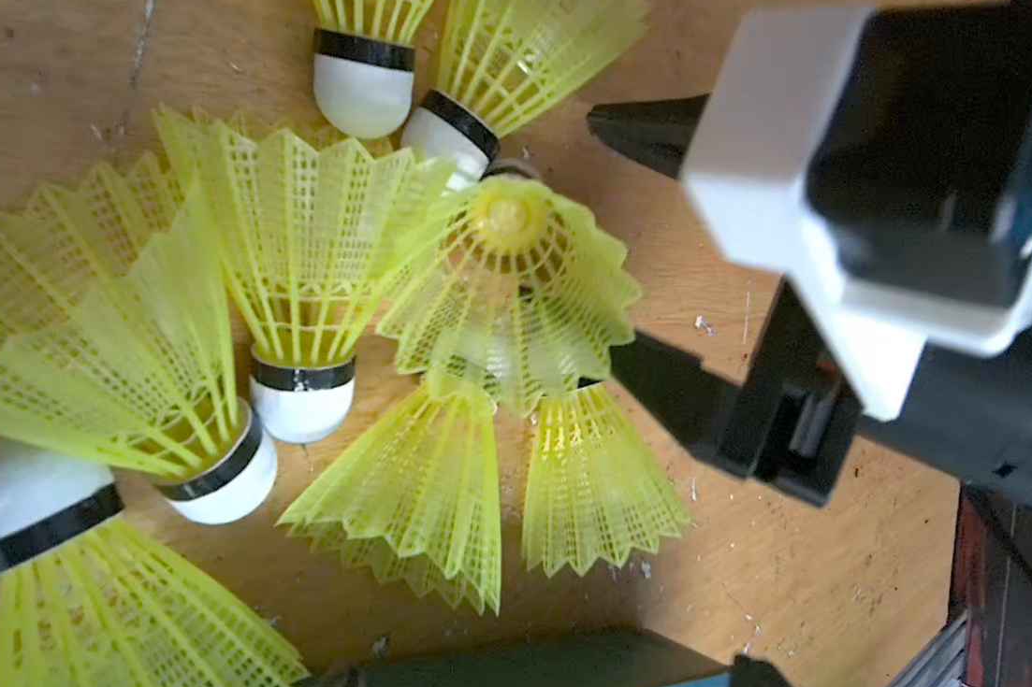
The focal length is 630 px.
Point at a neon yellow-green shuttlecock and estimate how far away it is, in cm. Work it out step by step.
Position in the image: (601, 498)
Opposite edges: (525, 497), (657, 461)
Size in the image = √((657 - 525)² + (497 - 461)²) = 137 px
Actual size ≈ 4.9 cm
Depth = focal length × actual size / size in the image = 630 × 4.9 / 137 = 22.5 cm
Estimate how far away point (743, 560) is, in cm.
37.0
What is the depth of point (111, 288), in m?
0.127
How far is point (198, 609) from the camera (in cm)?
14.3
